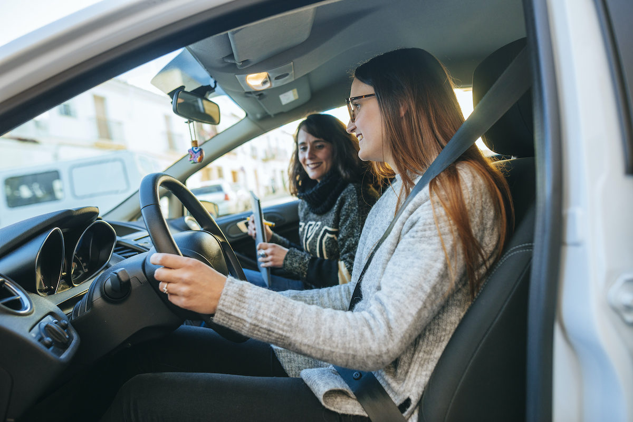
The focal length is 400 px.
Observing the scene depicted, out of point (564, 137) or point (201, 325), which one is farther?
point (201, 325)

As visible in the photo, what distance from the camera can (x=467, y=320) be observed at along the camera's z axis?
0.79m

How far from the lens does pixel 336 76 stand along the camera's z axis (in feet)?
7.05

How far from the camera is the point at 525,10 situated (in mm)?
679

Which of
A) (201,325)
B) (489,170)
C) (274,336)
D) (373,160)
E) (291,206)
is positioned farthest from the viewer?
(291,206)

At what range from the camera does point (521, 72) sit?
751 mm

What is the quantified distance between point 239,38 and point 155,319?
0.96 m

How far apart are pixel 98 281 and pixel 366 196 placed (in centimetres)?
141

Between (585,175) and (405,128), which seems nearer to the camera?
(585,175)

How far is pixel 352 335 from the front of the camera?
0.76m

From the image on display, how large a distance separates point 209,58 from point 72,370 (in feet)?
3.91

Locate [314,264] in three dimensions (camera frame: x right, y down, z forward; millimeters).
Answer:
(-10, 283, 2123)

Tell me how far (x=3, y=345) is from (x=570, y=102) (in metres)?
1.06

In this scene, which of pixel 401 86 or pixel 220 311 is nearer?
pixel 220 311

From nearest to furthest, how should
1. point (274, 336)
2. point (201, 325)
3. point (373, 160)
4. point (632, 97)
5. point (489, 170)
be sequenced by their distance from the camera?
point (632, 97), point (274, 336), point (489, 170), point (373, 160), point (201, 325)

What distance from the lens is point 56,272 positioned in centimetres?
115

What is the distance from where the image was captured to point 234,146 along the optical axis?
2576 mm

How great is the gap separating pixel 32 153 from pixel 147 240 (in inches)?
360

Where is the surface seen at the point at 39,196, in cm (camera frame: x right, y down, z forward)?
(-512, -27, 745)

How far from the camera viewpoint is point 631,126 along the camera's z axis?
578 mm

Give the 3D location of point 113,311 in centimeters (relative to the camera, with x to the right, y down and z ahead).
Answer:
(-54, 26, 106)

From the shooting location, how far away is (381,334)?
2.47 ft

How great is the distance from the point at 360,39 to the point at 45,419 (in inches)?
67.7
